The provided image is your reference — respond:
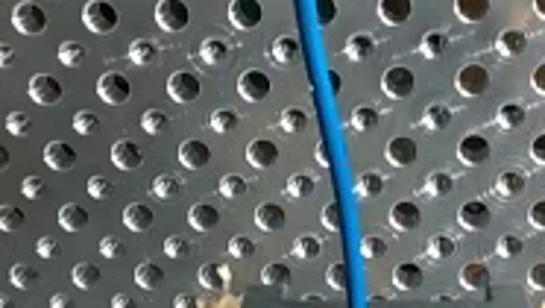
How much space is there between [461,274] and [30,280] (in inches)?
5.39

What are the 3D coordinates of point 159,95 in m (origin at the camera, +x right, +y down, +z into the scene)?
(-0.031, -0.016, 0.254)

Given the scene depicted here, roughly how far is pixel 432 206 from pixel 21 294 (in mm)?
134

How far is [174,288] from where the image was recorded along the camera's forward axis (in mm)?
277

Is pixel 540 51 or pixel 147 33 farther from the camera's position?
pixel 147 33

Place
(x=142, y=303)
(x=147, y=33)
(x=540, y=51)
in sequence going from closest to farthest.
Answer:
(x=540, y=51), (x=147, y=33), (x=142, y=303)

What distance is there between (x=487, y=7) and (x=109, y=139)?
0.113 metres

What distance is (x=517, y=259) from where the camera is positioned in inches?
9.86

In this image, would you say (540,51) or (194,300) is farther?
(194,300)

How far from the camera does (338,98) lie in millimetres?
244

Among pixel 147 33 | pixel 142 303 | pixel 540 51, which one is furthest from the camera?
pixel 142 303

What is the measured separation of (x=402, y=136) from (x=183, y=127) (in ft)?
0.206

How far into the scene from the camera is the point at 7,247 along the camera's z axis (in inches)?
11.17

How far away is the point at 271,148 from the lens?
258 millimetres

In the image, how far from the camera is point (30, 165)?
0.271 metres

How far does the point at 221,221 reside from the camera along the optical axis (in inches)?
10.46

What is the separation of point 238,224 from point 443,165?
0.064 m

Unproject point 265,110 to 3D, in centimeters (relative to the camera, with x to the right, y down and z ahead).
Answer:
(-0.2, -1.2, 24.9)

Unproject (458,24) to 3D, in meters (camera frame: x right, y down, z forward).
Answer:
(0.049, -0.034, 0.229)

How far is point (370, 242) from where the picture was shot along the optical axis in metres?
0.261

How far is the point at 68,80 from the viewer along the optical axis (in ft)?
0.846

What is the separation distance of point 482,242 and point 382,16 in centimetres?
7.2

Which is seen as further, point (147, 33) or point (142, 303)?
point (142, 303)
